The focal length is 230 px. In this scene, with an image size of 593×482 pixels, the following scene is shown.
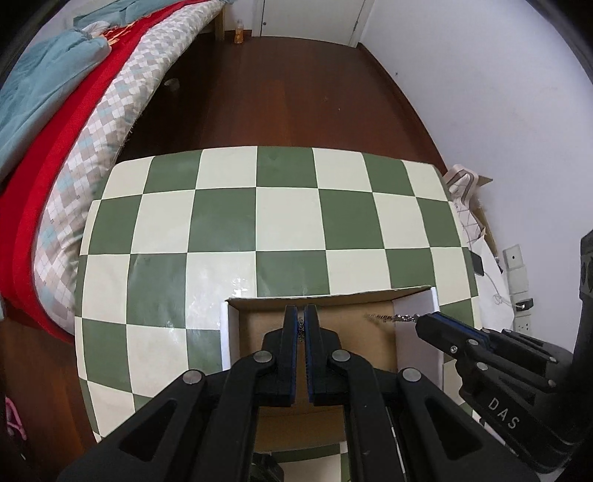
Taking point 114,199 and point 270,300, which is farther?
point 114,199

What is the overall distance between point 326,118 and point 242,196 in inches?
35.54

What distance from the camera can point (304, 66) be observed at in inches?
43.02

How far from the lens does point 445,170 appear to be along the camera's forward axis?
874mm

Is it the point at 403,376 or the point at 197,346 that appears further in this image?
the point at 197,346

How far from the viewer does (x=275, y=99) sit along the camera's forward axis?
92.7cm

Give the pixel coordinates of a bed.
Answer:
[74, 122]

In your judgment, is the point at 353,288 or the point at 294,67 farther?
the point at 294,67

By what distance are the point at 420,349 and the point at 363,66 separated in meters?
1.882

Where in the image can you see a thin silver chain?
(301, 328)

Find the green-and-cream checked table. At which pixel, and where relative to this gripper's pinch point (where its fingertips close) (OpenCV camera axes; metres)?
(285, 219), offset (-0.014, -0.070, 0.118)

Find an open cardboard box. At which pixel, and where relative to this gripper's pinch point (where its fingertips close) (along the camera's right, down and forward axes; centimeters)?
(330,297), offset (2.4, -0.1, 3.6)

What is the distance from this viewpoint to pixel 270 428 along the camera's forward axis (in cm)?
15.5

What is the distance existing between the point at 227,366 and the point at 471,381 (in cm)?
14.2

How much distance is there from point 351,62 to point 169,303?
1.884m

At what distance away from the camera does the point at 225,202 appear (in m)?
0.244

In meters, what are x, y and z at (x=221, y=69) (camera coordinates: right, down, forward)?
(-0.463, -1.099, 0.982)

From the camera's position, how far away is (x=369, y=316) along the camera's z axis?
0.228 meters

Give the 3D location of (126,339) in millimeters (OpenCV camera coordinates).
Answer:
(-183, 94, 177)

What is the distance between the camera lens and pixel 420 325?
0.134 meters

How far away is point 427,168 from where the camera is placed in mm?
323
